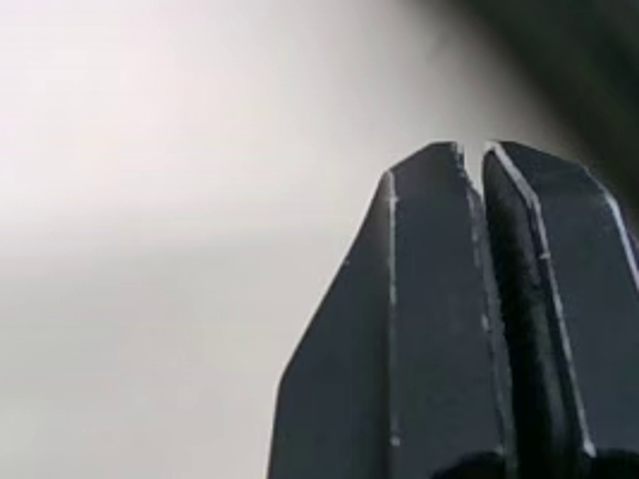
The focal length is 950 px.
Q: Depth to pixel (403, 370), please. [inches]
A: 2.4 in.
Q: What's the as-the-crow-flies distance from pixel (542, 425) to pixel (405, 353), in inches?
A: 0.4 in.
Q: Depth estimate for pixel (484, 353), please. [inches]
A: 2.4 in.
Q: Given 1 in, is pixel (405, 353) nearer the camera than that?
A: No.
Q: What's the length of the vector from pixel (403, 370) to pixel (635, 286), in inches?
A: 0.7 in.
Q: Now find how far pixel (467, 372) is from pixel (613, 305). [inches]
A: 0.5 in.
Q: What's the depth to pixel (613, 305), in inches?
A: 2.5 in.
